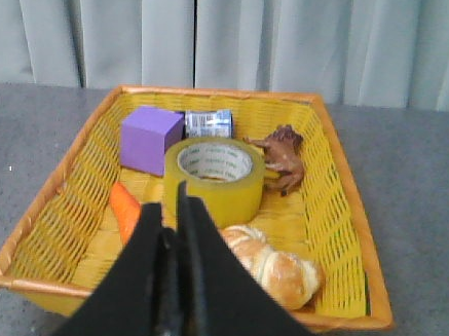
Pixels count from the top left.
Prompt: hey, quick one: if someone slid the purple box at x=150, y=128 over to the bread roll, would it be getting closer to the camera or farther from it?
1: closer
2: farther
Response: 1

Prompt: What horizontal direction, left or right, takes the orange carrot to the tape in this picture?
1: right
2: left
Response: 1

Prompt: To reach the tape, which is stationary, would the bread roll move closer to the camera or farther from the camera?
1: farther
2: closer
Response: 1

Prompt: Which side is the bread roll on compared to the orange carrot in the image, right or left?
1: left
2: right
Response: 2

Prompt: When the purple box at x=150, y=128 is moved to the bread roll, does it go right or left in the photo?
1: left
2: right
Response: 2

Prompt: Which direction, right or left, gets the purple box at x=150, y=128 over to the yellow basket at x=59, y=252?
1: left
2: right
Response: 1

